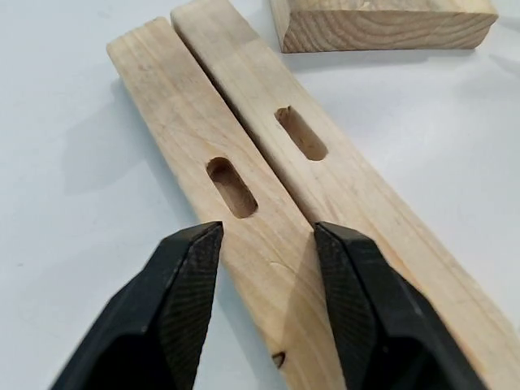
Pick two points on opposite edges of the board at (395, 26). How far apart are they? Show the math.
Real size ≈ 13.7 cm
Edges: (275, 26), (490, 26)
Size in pixels = 490 - 275 = 215 px
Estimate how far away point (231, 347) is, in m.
0.093
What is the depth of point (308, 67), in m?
0.152
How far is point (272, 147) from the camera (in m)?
0.108
